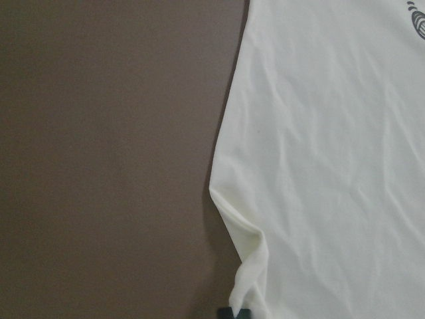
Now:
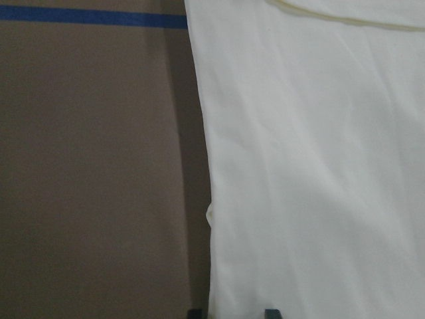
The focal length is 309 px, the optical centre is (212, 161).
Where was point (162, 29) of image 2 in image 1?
out of view
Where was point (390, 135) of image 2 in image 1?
out of view
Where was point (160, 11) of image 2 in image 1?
out of view
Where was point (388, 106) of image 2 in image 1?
out of view
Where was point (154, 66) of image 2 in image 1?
out of view
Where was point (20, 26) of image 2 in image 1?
out of view
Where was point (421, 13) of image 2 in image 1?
out of view
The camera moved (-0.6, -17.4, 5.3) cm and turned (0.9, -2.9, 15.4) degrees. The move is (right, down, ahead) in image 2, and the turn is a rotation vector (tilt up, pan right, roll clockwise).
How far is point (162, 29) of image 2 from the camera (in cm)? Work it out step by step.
Match in image 1: out of view, so can't triangulate
Depth ≈ 19.4 cm
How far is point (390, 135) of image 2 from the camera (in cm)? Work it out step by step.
Match in image 1: out of view, so can't triangulate
Depth ≈ 20.1 cm
